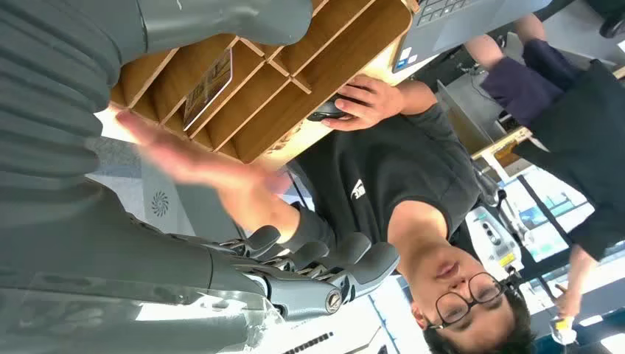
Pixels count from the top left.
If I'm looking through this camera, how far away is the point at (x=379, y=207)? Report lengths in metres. around 0.605 metres
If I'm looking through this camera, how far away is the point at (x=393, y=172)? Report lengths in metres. around 0.613 metres
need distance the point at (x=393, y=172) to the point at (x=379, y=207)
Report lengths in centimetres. around 7.4 centimetres
